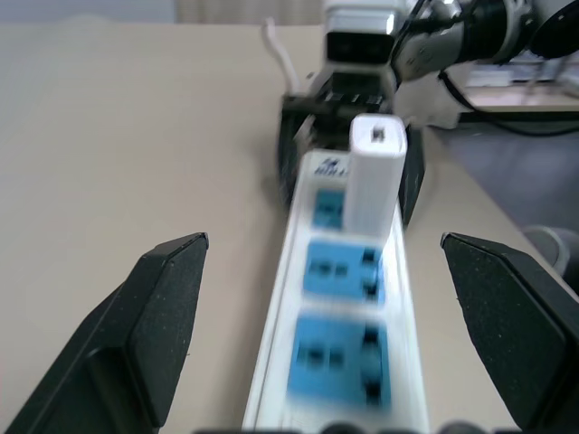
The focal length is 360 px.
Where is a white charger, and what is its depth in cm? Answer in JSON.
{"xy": [378, 145], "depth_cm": 14.4}
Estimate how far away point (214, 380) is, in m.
0.16
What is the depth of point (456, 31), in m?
0.27
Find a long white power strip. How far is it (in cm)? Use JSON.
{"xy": [318, 379], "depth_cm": 12.0}
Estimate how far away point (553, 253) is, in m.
0.32
